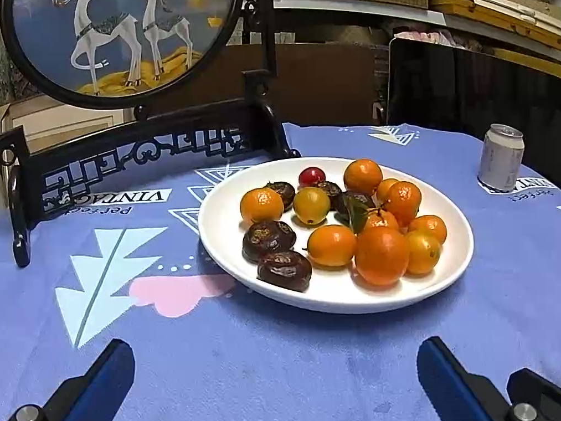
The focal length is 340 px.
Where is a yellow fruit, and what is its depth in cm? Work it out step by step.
Pixel: (330, 244)
Opposite edges: (331, 225), (331, 267)
Apparent size = 267 - 225 = 42 px
Actual size ≈ 3.4 cm
Depth = focal length · actual size / apparent size = 340 · 3.4 / 42 = 27.5 cm
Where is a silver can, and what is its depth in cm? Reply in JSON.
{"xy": [502, 151], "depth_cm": 39.3}
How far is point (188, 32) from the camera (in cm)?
35.7
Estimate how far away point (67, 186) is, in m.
0.365
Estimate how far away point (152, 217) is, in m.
0.368
